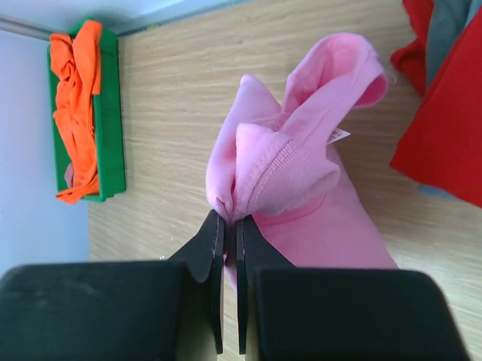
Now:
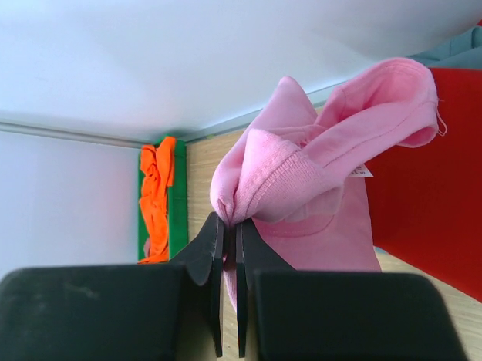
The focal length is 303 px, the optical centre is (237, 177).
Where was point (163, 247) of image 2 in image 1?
[91, 175]
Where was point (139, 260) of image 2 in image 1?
[59, 191]
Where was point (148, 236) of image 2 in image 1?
[69, 161]
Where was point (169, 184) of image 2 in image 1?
[94, 92]
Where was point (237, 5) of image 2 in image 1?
out of view
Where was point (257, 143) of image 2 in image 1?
moved
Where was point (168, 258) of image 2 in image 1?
[98, 189]
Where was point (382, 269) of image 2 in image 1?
on the gripper
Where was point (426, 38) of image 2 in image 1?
out of view
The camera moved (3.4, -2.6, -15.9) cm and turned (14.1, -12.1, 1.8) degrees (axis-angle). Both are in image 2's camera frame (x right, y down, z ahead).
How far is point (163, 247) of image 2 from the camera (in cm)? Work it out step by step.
In image 1: (91, 175)
Lens distortion: small
Corrected for the turn = (91, 175) rotated by (-14.1, 12.1, -1.8) degrees = (162, 252)
Parallax in y = 252 - 247 = 5 px, too small to triangulate
Estimated depth ~ 84.7 cm
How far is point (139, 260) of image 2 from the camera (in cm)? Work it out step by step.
In image 1: (59, 191)
Lens distortion: small
Corrected for the turn = (59, 191) rotated by (-14.1, 12.1, -1.8) degrees = (133, 268)
Parallax in y = 268 - 260 = 8 px, too small to triangulate
Estimated depth ~ 98.8 cm
